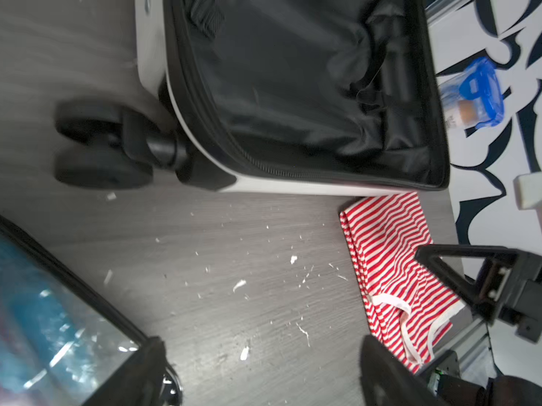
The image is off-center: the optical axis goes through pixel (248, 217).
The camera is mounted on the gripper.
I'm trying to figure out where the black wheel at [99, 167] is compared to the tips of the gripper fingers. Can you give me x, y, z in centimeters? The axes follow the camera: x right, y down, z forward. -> -9.3, -7.6, 5.2
